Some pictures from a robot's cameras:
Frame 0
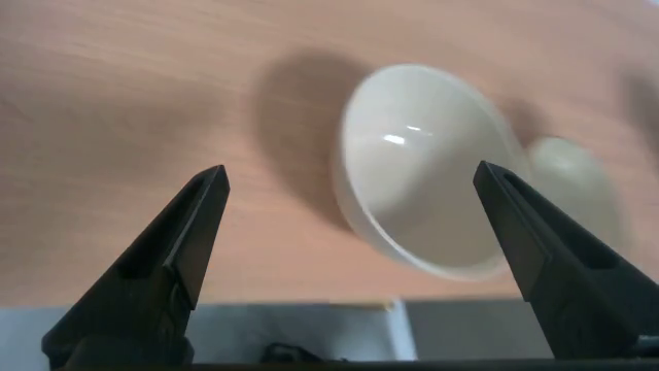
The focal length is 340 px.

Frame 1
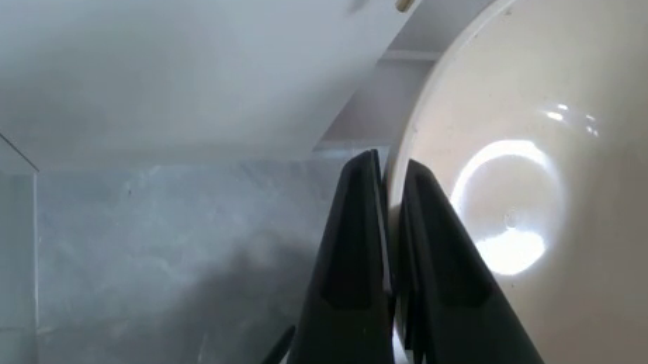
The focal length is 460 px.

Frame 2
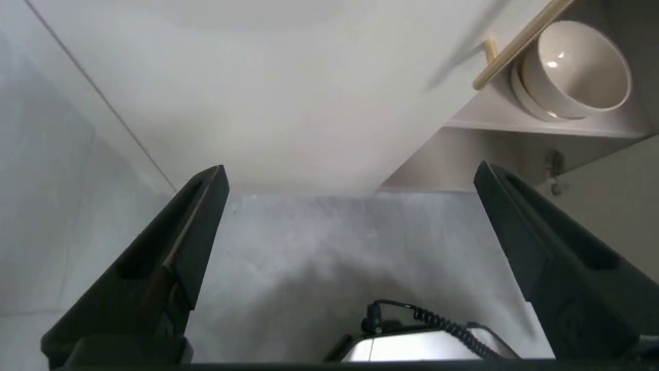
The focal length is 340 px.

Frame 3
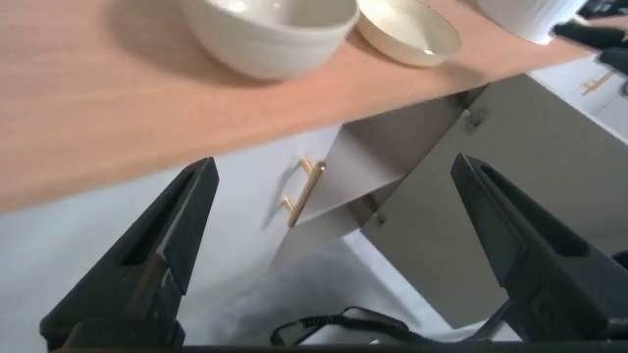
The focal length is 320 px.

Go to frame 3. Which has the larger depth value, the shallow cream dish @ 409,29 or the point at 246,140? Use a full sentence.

Of the two, the shallow cream dish @ 409,29 and the point at 246,140, the farther is the shallow cream dish @ 409,29.

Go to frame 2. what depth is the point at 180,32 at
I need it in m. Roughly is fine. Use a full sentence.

The distance from the camera to the point at 180,32 is 0.24m.

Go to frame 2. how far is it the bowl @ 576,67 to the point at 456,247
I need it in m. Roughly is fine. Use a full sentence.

As the crow flies, the bowl @ 576,67 to the point at 456,247 is 0.49m.

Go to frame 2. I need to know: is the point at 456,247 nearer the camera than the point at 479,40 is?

no

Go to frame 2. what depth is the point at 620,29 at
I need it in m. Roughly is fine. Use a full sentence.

The range from the camera to the point at 620,29 is 0.60m.

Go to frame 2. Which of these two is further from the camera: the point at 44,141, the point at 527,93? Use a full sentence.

Between the point at 44,141 and the point at 527,93, the one lying at greater depth is the point at 527,93.

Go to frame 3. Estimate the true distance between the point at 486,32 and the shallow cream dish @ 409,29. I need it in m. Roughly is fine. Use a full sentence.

The distance from the point at 486,32 to the shallow cream dish @ 409,29 is 0.21m.

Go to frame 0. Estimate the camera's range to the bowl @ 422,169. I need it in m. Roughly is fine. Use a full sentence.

In camera coordinates, the bowl @ 422,169 has a depth of 0.26m.

